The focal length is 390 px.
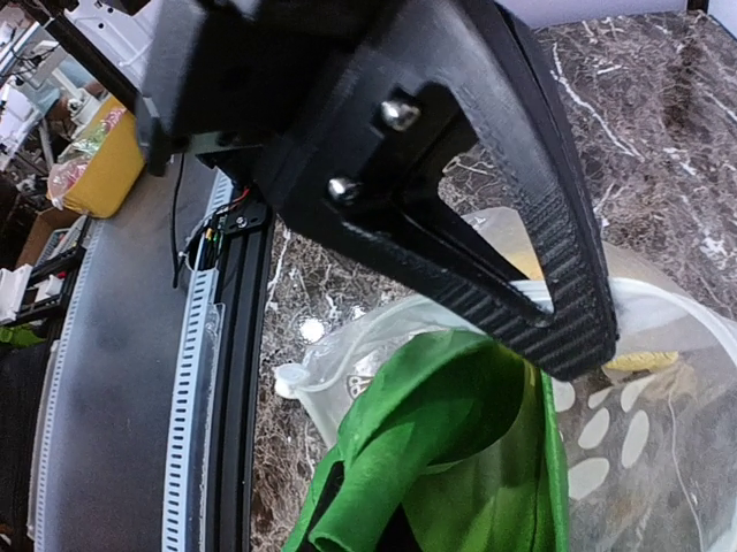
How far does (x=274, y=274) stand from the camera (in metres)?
0.44

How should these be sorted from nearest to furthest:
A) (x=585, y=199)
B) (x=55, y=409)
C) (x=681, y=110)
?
(x=585, y=199)
(x=681, y=110)
(x=55, y=409)

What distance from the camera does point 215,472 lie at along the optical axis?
0.36 m

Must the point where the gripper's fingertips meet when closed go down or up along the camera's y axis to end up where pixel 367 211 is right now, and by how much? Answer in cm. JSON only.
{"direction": "up", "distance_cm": 6.7}

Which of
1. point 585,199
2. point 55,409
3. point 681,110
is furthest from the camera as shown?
point 55,409

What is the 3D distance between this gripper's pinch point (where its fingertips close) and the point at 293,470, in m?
0.27

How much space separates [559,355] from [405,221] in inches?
1.76

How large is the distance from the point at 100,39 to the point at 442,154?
40.4 cm

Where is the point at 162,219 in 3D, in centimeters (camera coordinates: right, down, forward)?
(-32.3, -9.6, 59.5)

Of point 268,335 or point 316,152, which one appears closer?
point 316,152

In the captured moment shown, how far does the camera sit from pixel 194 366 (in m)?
0.43

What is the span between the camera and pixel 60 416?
1.662 ft

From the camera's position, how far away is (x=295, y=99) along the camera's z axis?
75mm

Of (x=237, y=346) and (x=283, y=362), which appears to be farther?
(x=237, y=346)

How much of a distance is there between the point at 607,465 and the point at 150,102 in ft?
1.08

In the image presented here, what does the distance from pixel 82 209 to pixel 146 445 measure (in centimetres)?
51.4

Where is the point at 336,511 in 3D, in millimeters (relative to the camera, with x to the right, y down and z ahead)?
(-4, 45, 67)

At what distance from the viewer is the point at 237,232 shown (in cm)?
48.9

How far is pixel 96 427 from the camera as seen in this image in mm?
457

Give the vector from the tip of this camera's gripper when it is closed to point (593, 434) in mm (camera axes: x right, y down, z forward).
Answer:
(177, 67, 151)

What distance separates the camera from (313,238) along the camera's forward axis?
0.09 metres

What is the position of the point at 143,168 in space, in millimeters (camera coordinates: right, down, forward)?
(-447, -226, 719)

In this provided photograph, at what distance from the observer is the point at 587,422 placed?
250 millimetres

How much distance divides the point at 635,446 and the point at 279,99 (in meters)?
0.32

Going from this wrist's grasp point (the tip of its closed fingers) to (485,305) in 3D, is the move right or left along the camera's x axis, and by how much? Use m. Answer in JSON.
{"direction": "right", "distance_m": 0.025}

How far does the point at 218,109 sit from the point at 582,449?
30.8 cm

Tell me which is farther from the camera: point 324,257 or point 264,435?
point 324,257
